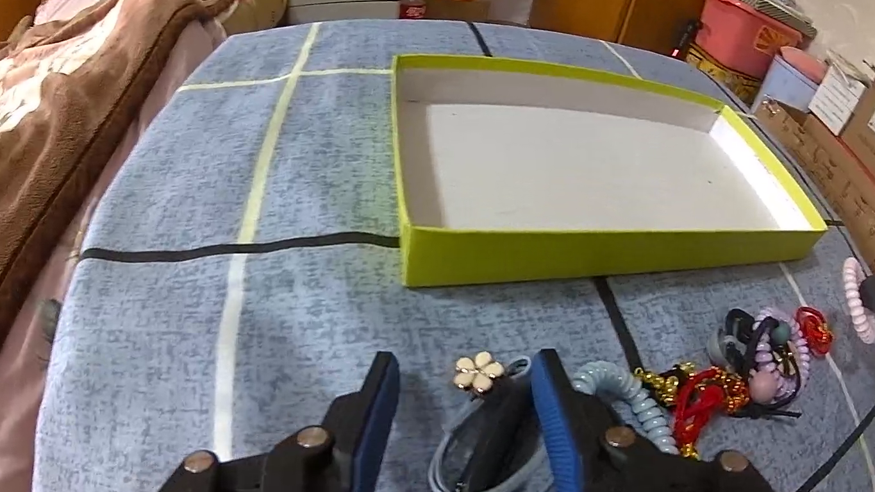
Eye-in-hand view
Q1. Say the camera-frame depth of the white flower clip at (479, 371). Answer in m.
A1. 0.128 m

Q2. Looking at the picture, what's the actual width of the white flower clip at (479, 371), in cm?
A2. 1.6 cm

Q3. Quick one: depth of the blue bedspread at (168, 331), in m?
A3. 0.119 m

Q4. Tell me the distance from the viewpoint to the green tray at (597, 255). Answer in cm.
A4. 15.3 cm

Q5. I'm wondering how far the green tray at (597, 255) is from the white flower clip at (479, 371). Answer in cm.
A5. 6.7 cm

